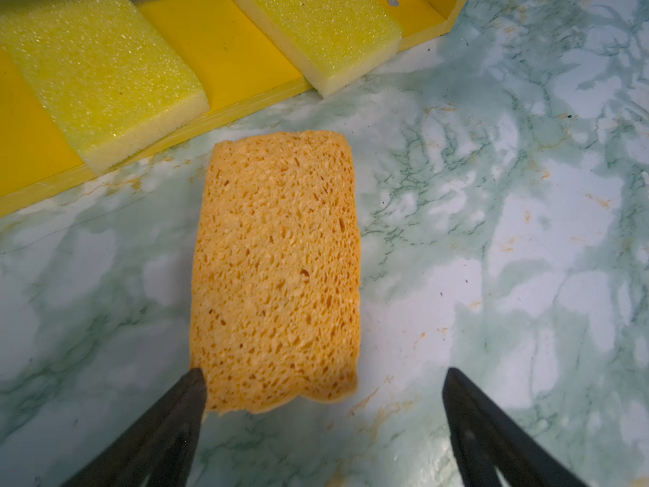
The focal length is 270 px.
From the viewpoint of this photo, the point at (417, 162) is 18.6 centimeters away.
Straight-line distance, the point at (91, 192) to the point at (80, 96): 4.7 centimeters.
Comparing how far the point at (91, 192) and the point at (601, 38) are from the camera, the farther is the point at (601, 38).
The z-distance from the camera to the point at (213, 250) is 11.9 centimeters.
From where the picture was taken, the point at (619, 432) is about 15.1 centimeters away.
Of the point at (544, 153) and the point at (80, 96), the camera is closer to the point at (80, 96).
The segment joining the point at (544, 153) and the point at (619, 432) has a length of 16.6 centimeters.
